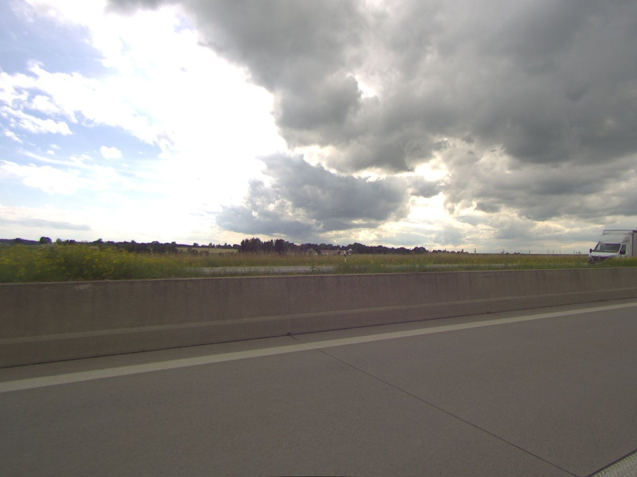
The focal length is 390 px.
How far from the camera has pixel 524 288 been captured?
384 inches

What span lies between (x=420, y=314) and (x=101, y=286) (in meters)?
5.61

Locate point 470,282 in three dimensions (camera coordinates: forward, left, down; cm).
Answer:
(876, -338, 93)

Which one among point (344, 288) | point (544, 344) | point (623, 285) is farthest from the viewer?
point (623, 285)

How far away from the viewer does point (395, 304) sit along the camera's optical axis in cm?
750

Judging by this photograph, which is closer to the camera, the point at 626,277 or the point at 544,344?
the point at 544,344

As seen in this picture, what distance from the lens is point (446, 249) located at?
4190 centimetres

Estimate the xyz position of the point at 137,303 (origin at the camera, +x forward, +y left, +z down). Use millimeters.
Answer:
(5217, 2422, 840)

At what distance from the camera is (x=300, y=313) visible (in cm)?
648

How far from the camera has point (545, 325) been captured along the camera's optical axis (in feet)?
23.8

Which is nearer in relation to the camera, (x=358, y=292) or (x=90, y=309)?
(x=90, y=309)

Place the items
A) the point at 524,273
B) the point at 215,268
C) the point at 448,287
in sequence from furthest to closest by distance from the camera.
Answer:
the point at 524,273 → the point at 448,287 → the point at 215,268

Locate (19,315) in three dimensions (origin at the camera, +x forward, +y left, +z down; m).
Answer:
(4.58, 3.52, 0.87)

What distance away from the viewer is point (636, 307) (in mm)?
9611

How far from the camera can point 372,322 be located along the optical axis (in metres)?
7.13

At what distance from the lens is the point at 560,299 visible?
10.4 m

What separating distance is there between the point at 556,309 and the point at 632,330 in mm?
2106

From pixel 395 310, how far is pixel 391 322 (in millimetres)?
438

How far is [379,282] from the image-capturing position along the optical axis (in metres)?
7.42

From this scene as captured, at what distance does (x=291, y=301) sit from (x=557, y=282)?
317 inches

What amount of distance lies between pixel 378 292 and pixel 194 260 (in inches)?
133

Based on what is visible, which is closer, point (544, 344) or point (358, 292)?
point (544, 344)

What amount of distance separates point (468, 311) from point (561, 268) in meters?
4.18
